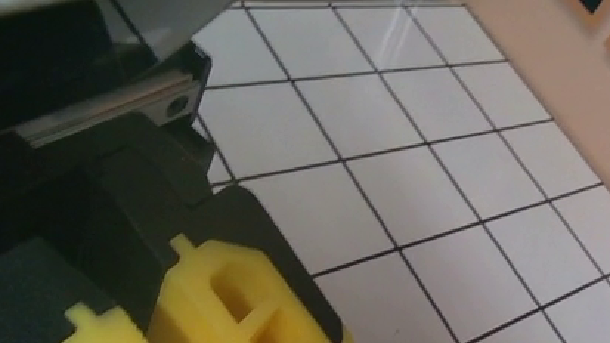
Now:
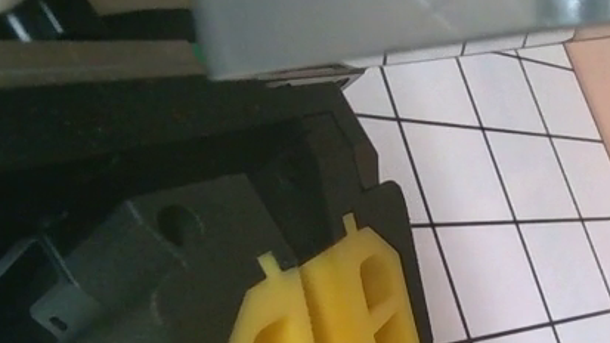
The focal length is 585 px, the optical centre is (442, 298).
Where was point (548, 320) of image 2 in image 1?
[536, 305]
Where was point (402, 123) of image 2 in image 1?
[347, 162]
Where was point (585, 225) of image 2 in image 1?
[553, 204]
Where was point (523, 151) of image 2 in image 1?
[474, 153]
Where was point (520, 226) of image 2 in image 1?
[487, 225]
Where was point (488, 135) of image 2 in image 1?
[435, 148]
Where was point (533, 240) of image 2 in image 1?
[504, 234]
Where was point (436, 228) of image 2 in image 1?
[403, 250]
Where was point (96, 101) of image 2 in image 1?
out of view
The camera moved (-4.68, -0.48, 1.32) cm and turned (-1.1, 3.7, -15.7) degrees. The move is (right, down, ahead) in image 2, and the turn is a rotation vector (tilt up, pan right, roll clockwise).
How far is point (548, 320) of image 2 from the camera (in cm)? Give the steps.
Same point in image 1: (536, 305)
Lens distortion: small
Corrected for the turn = (536, 305) rotated by (1.1, -3.7, 15.7) degrees = (494, 314)
Disparity in x = 494 - 548 = -54 px
Pixels from centre = 494 - 442 = 52 px
Depth = (focal length × move right - pixels from centre × move ahead) / disparity = (585 × (-4.68) - 52 × 1.32) / (-54) = (-2737.8 - 68.64) / (-54) = -2806.44 / (-54) = 52.0 cm
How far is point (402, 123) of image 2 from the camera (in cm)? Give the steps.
Same point in image 1: (347, 162)
Lens distortion: small
Corrected for the turn = (347, 162) rotated by (1.1, -3.7, 15.7) degrees = (350, 123)
Disparity in x = 350 - 402 = -52 px
Pixels from centre = 350 - 442 = -92 px
Depth = (focal length × move right - pixels from centre × move ahead) / disparity = (585 × (-4.68) - (-92) × 1.32) / (-52) = (-2737.8 - (-121.44)) / (-52) = -2616.36 / (-52) = 50.3 cm
